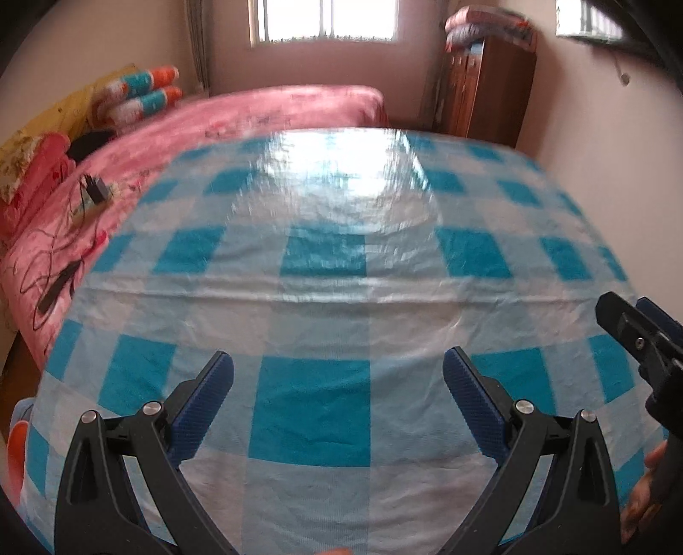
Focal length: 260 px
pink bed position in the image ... (179, 132)
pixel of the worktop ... (316, 299)
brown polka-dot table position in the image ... brown polka-dot table not visible
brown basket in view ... false
